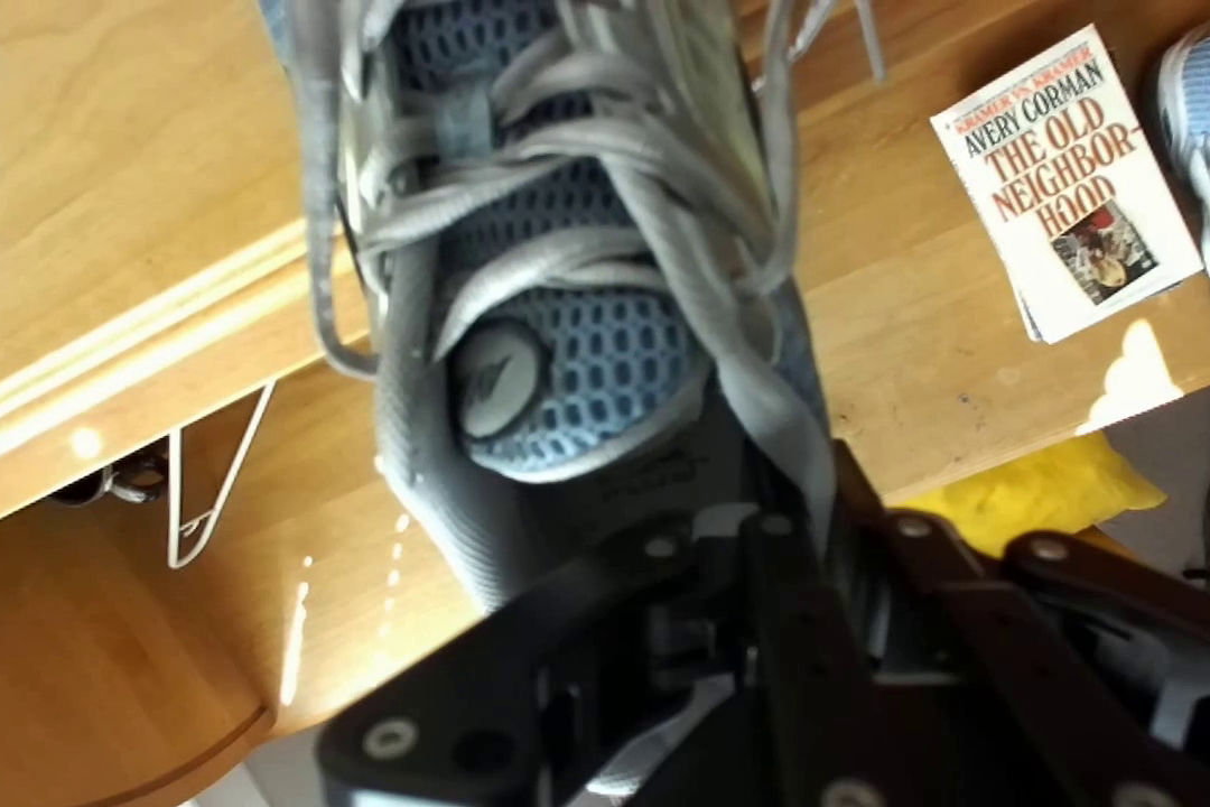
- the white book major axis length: 17.5cm.
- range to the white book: 53.5cm.
